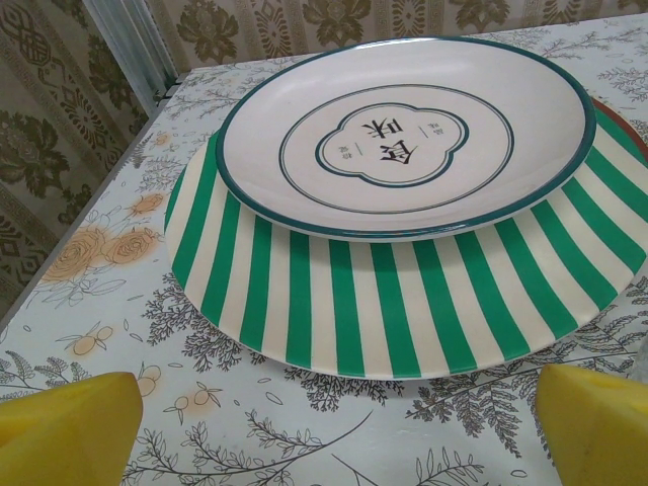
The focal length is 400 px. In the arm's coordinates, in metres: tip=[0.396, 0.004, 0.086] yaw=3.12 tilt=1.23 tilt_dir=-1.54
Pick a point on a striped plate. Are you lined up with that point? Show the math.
Striped plate: at (478, 299)
Going straight down, the gripper lands at: (365, 469)
Gap right in the image ~ 0.052 m
Gap up in the image ~ 0.053 m
Image right, in the arm's axes = (cos(yaw), sin(yaw)) = (cos(3.12), sin(3.12)) = (-1.000, 0.022)
Image up, in the arm's axes = (-sin(yaw), cos(yaw)) = (-0.022, -1.000)
Move = gap right * image right + gap up * image up = 0.052 * (-1.000, 0.022) + 0.053 * (-0.022, -1.000) = (-0.053, -0.052) m
Goal = tip + move = (0.396, 0.004) + (-0.053, -0.052) = (0.343, -0.048) m
Length of the move = sqrt((-0.053)**2 + (-0.052)**2) = 0.074 m
Lined up (within 0.02 m)? 0.074 >= 0.02, so no
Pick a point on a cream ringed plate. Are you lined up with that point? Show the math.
Cream ringed plate: at (408, 139)
Going straight down, the gripper lands at: (365, 469)
Gap right in the image ~ 0.039 m
Gap up in the image ~ 0.163 m
Image right, in the arm's axes = (cos(yaw), sin(yaw)) = (cos(3.12), sin(3.12)) = (-1.000, 0.022)
Image up, in the arm's axes = (-sin(yaw), cos(yaw)) = (-0.022, -1.000)
Move = gap right * image right + gap up * image up = 0.039 * (-1.000, 0.022) + 0.163 * (-0.022, -1.000) = (-0.043, -0.162) m
Goal = tip + move = (0.396, 0.004) + (-0.043, -0.162) = (0.353, -0.158) m
Length of the move = sqrt((-0.043)**2 + (-0.162)**2) = 0.168 m
Lined up (within 0.02 m)? 0.168 >= 0.02, so no
